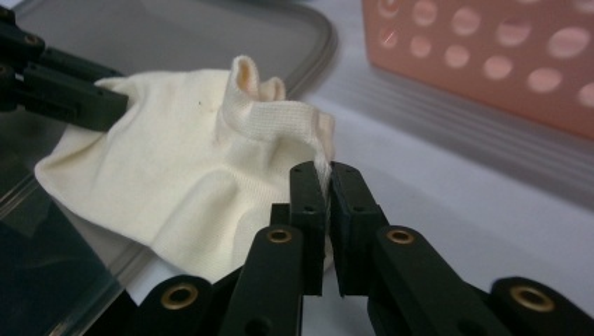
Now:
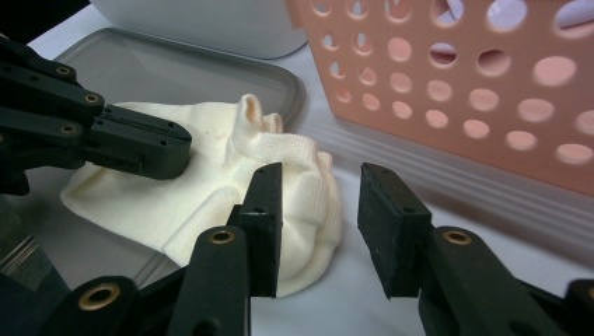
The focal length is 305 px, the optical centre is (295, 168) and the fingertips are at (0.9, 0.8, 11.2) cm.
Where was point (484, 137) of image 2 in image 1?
[550, 91]
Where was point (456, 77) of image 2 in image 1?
[540, 13]
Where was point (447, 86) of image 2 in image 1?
[525, 24]
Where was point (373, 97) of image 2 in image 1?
[424, 40]
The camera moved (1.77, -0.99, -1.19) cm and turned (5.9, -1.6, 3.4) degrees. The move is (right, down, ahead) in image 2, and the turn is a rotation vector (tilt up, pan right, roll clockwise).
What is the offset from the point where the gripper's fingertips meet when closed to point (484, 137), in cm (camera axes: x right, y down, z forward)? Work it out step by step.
In image 1: (550, 91)
Lens distortion: small
Without the rotation = (550, 91) rotated by (-5.9, 1.6, -3.4) degrees = (555, 107)
Disparity in x = 555 - 484 = 71 px
Pixels from centre = 555 - 295 = 260 px
Depth = (focal length * move right - pixels from centre * move ahead) / disparity = (305 * 1.77 - 260 * (-1.19)) / 71 = (539.85 - (-309.4)) / 71 = 849.25 / 71 = 12.0 cm
Right of the camera = (x - centre x) * depth / focal length = (484 - 295) * 12.0 / 305 = 7.4 cm
Down from the camera = (y - centre y) * depth / focal length = (137 - 168) * 12.0 / 305 = -1.2 cm
From the fingertips = (right, down, depth) - fingertips = (7.4, -1.2, 12.0) - (0.9, 0.8, 11.2) = (6.5, -2.0, 0.8) cm
Between the fingers? no
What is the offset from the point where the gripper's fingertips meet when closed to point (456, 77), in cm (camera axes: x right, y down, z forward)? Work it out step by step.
In image 1: (540, 13)
Lens distortion: small
Without the rotation = (540, 13) rotated by (-5.9, 1.6, -3.4) degrees = (534, 34)
Disparity in x = 534 - 456 = 78 px
Pixels from centre = 534 - 295 = 239 px
Depth = (focal length * move right - pixels from centre * move ahead) / disparity = (305 * 1.77 - 239 * (-1.19)) / 78 = (539.85 - (-284.41)) / 78 = 824.26 / 78 = 10.6 cm
Right of the camera = (x - centre x) * depth / focal length = (456 - 295) * 10.6 / 305 = 5.6 cm
Down from the camera = (y - centre y) * depth / focal length = (77 - 168) * 10.6 / 305 = -3.2 cm
From the fingertips = (right, down, depth) - fingertips = (5.6, -3.2, 10.6) - (0.9, 0.8, 11.2) = (4.7, -4.0, -0.6) cm
Between the fingers? no
